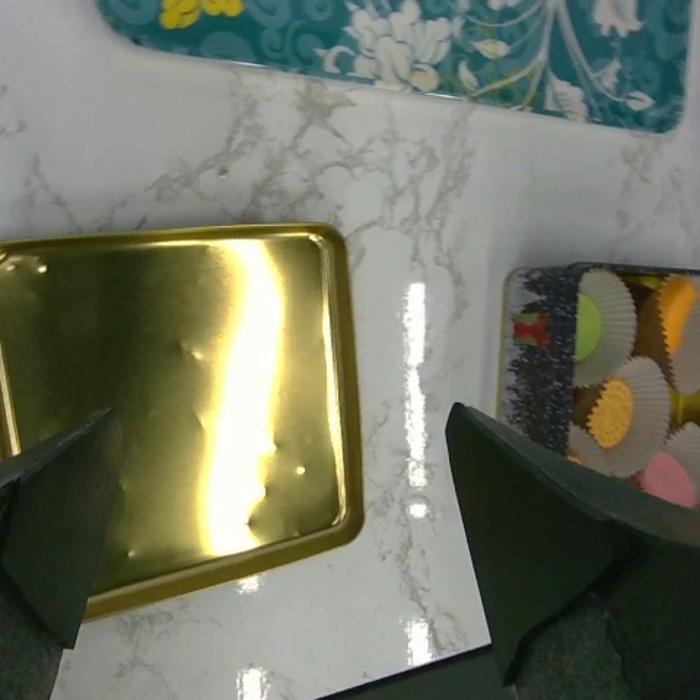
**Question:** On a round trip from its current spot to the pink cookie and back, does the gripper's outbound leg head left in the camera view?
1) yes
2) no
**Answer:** 2

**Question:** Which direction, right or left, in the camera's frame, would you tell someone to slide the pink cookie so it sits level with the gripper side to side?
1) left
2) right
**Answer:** 1

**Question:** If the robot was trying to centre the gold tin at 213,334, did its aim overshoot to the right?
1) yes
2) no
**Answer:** 1

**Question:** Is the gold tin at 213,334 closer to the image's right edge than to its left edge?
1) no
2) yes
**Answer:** 1

